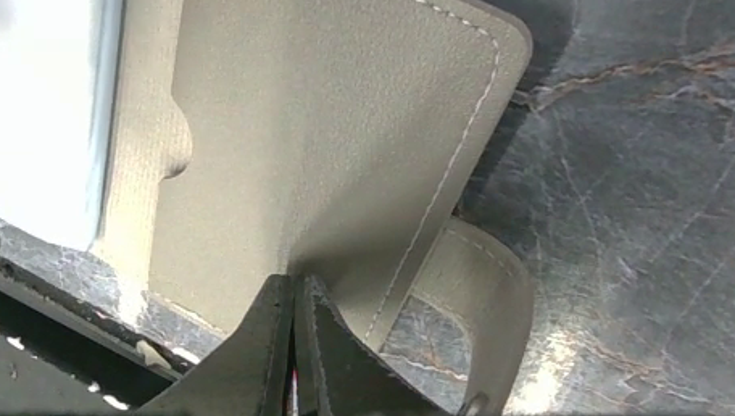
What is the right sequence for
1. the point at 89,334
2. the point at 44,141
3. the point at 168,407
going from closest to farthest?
the point at 168,407 → the point at 44,141 → the point at 89,334

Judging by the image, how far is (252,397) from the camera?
8.1 cm

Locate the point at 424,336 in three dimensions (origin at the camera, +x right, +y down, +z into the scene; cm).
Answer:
(1.2, 2.7, 15.1)

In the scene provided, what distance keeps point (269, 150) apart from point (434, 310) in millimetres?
47

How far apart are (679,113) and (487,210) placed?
0.036 metres

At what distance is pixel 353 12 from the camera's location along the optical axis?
11.8 centimetres

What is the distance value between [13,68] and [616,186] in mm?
125

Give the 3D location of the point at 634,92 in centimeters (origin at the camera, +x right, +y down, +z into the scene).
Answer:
(4.1, -1.8, 11.1)

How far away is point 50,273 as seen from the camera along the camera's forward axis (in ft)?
0.637

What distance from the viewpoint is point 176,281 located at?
16.8 cm

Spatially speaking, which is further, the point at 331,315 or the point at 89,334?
the point at 89,334

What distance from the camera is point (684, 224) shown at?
0.387 feet

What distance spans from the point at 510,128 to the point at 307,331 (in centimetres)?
4.9

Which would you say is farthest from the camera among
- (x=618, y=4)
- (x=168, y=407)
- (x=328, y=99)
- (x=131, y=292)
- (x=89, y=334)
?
(x=89, y=334)

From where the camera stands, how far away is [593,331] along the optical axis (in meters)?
0.134

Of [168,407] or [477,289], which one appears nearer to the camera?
[168,407]

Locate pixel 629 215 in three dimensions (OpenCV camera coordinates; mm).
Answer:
(43, 1, 121)

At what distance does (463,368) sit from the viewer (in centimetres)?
15.1

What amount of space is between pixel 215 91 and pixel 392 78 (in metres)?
0.038

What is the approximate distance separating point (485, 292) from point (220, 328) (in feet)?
0.228

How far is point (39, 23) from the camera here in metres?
0.138

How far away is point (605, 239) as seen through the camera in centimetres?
12.4
